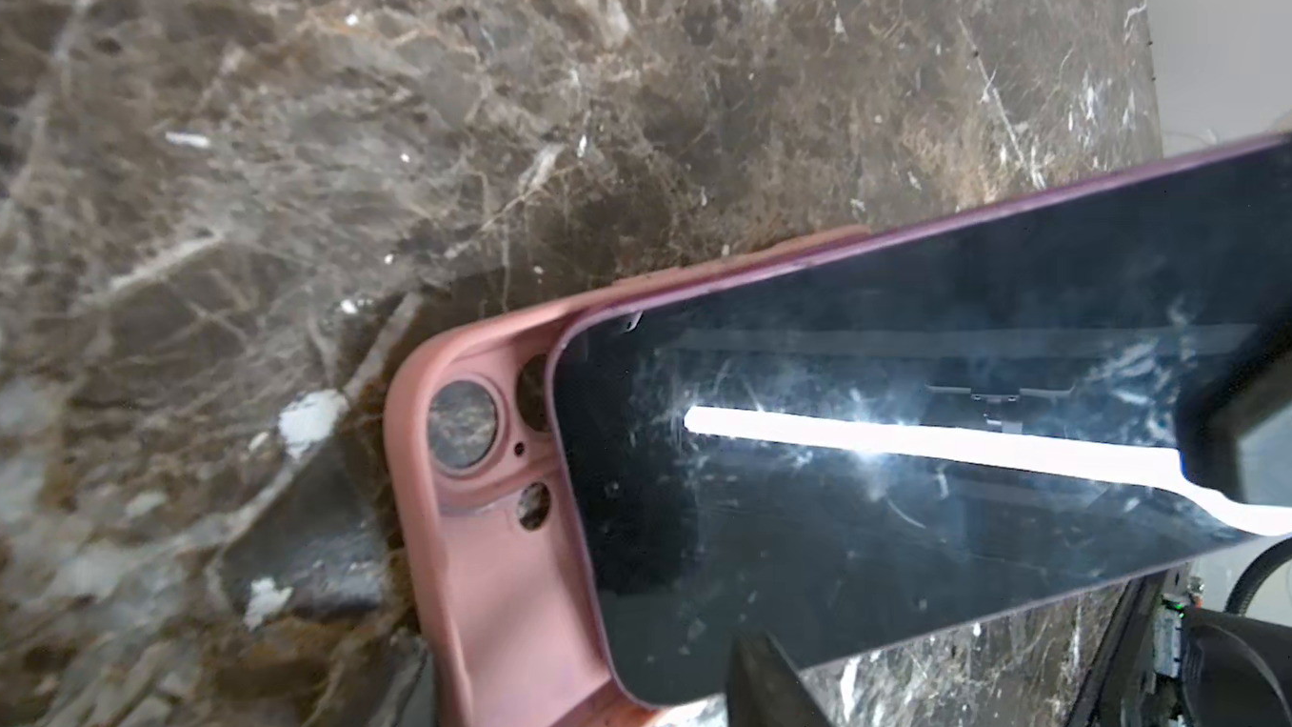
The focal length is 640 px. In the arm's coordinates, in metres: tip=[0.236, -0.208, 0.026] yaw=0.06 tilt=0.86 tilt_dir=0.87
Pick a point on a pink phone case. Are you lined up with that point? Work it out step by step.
Pink phone case: pixel (535, 709)
Spot straight below the gripper: (511, 646)
Gap right in the picture ≈ 0.005 m
Gap up in the picture ≈ -0.011 m
Picture right, in the arm's axes = (cos(yaw), sin(yaw)) = (cos(0.06), sin(0.06)) = (0.998, 0.060)
Picture up, in the arm's axes = (-sin(yaw), cos(yaw)) = (-0.060, 0.998)
Move = gap right × picture right + gap up × picture up = 0.005 × (0.998, 0.060) + (-0.011) × (-0.060, 0.998) = (0.006, -0.011) m
Target = tip + move = (0.236, -0.208) + (0.006, -0.011) = (0.242, -0.219) m
Distance to move = √(0.006² + (-0.011)²) = 0.013 m
Lined up (within 0.02 m)? 0.013 < 0.02, so yes
